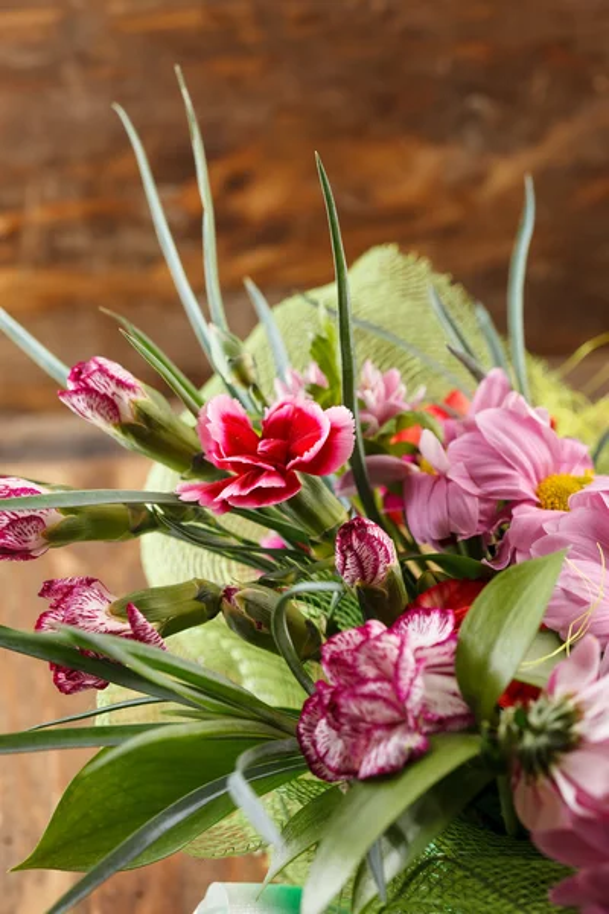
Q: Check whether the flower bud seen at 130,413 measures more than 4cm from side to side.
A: no
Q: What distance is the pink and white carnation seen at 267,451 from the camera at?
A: 45.9cm
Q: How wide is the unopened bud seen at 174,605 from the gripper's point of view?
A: 1.4cm
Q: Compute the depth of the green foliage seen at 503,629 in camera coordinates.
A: 41.1cm
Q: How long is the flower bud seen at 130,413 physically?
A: 4.2cm
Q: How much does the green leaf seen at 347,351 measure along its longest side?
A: 10.5cm
